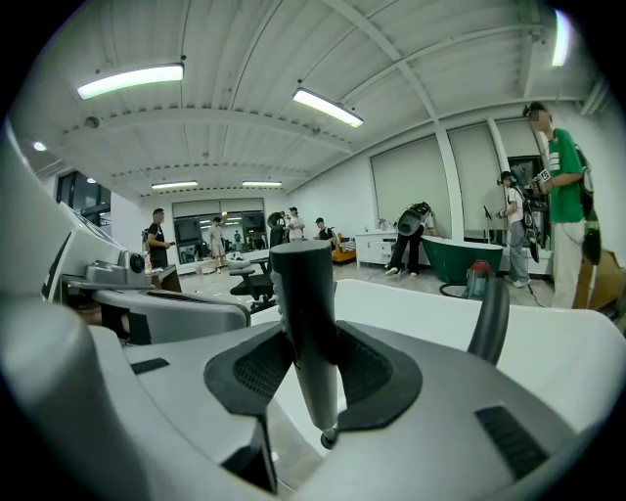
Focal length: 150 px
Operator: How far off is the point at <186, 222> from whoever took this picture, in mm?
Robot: 4069 millimeters from the camera.
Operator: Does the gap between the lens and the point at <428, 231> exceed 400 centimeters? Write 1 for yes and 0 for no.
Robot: 0
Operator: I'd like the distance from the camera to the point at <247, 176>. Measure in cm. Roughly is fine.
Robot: It's about 403 centimeters away.
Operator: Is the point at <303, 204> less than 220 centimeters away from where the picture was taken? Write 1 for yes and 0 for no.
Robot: 0
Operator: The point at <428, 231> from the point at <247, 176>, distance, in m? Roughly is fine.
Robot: Roughly 4.89 meters.
